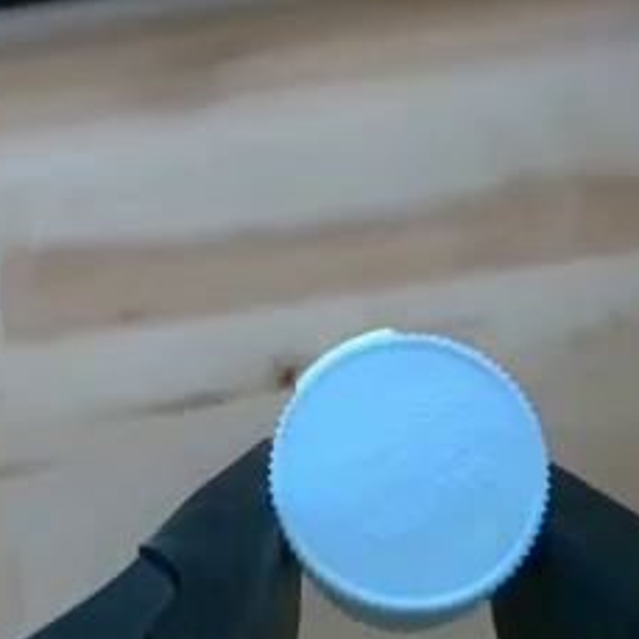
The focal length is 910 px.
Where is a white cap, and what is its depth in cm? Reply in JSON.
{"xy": [408, 475], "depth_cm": 8.5}
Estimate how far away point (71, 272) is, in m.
0.217
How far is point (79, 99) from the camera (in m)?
0.232
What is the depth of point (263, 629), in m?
0.068
